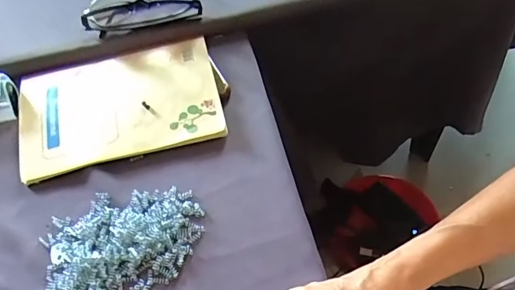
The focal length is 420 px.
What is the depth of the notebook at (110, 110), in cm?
44.4
